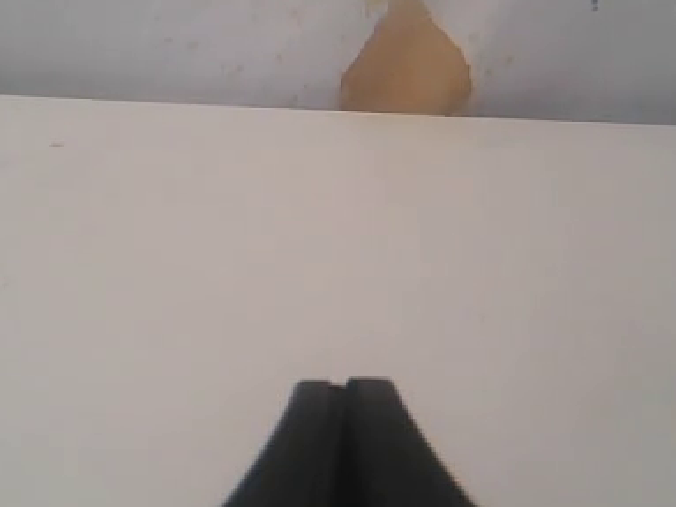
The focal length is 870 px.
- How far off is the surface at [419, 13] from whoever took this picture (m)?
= 0.733
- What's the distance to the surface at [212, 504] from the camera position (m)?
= 0.361
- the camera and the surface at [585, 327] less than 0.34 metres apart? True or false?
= false
